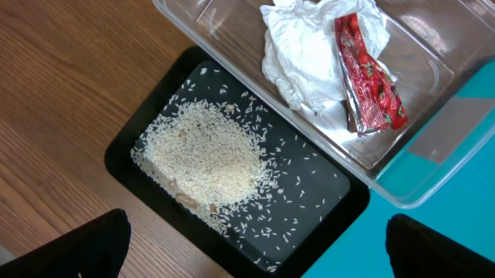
[request] How long is a straight line from the fingertips to the white tissue at 302,69? No need to be exact. Reply in plain English.
[reply] About 24 centimeters.
[request] What's the approach-axis offset to the black tray at 298,256 from the fingertips? No need to be exact. Reply in plain English.
[reply] About 17 centimeters, forward only.
[request] Right or left: which way to slide the gripper toward the black tray at 298,256? Reply in plain English.
[reply] Easy: right.
[request] Robot, how far are your fingertips from the red wrapper at 373,99? No need to be exact. Reply in plain English.
[reply] 24 centimeters in a straight line.
[request] As viewed from the wrist camera, by how much is the black tray at 298,256 above or below the gripper's line? No need to be exact. Reply in plain English.
[reply] Go 23 centimeters down.
